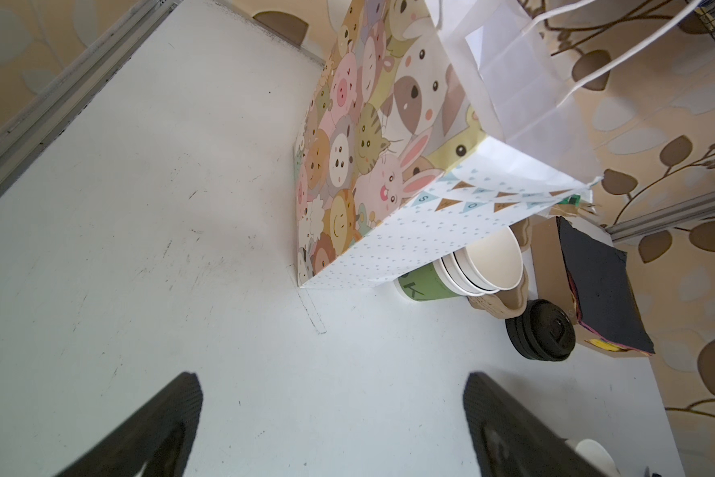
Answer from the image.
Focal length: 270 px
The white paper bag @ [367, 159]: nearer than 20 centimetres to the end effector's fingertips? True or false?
True.
